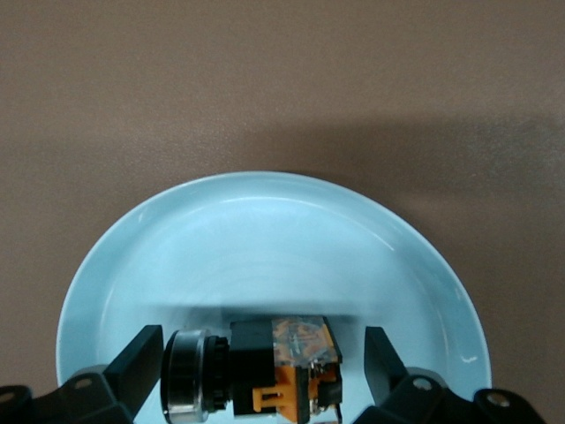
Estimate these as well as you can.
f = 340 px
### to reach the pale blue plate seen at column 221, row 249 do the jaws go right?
no

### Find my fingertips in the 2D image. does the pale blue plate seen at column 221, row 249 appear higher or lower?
higher

